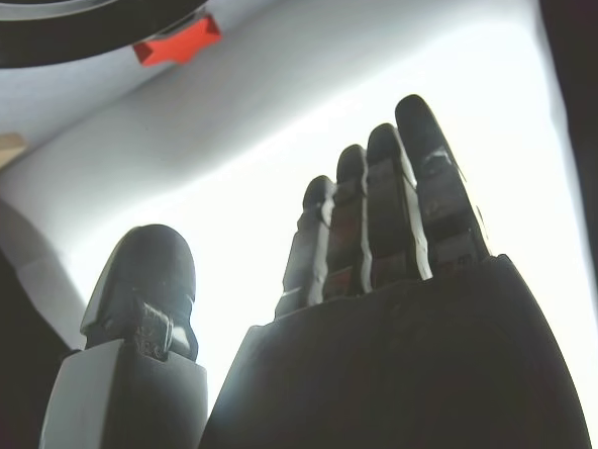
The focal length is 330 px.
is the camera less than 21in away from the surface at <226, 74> yep
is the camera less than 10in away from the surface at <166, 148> nope
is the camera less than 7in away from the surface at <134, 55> nope
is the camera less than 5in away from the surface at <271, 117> nope
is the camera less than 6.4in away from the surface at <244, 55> nope
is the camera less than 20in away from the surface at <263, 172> yep
